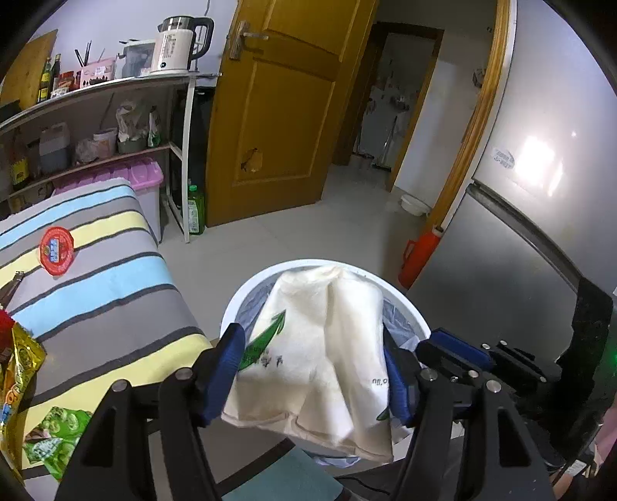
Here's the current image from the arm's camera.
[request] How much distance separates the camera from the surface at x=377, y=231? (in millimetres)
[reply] About 1524 mm from the camera.
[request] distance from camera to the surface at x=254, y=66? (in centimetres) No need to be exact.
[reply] 70 cm, roughly.
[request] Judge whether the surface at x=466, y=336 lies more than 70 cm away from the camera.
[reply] no
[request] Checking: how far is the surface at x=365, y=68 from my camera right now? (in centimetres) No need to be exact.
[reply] Approximately 190 cm.
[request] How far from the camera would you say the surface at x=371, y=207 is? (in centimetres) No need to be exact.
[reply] I'd say 183 cm.
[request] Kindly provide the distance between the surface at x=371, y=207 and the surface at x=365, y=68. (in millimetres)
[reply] Close to 1724 mm.
